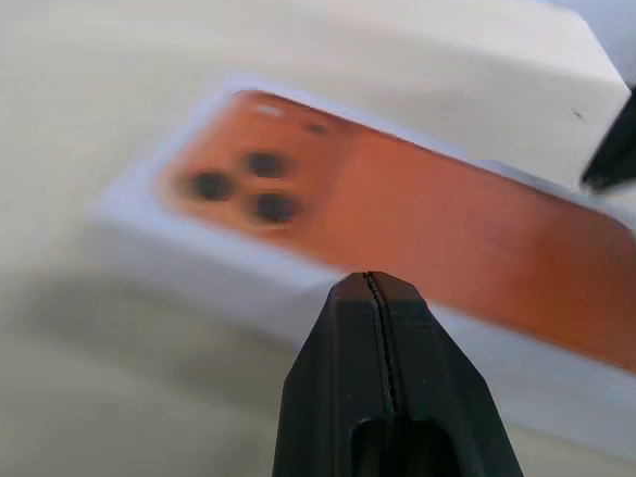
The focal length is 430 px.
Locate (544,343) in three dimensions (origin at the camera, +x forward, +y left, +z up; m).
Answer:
(0.109, -0.059, -0.028)

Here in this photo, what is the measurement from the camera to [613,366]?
4.50 inches

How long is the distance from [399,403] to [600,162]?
0.130 meters

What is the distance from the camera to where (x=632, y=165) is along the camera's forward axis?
0.140 metres

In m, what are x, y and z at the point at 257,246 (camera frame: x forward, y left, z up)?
(0.122, 0.017, -0.002)

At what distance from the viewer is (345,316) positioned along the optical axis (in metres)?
0.072

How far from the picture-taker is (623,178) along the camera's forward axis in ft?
0.463

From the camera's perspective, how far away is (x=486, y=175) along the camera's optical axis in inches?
6.41

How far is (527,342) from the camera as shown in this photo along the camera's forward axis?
107 mm

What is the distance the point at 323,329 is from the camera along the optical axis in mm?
72

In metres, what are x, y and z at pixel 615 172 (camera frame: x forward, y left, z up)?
(0.141, -0.100, 0.022)

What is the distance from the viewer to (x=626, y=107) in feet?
0.466

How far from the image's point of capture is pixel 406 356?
0.064m
